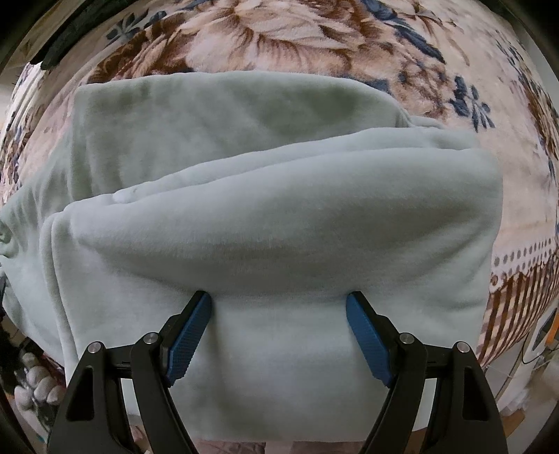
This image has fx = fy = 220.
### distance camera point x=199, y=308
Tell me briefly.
It's about 0.093 m away.

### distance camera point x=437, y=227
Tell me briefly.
It's about 0.089 m away.

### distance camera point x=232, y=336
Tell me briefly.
It's about 0.103 m away.

